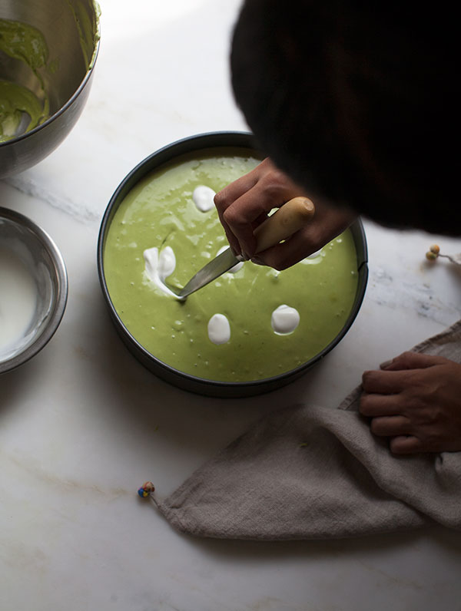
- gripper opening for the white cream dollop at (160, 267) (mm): 28
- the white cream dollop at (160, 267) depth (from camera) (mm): 844
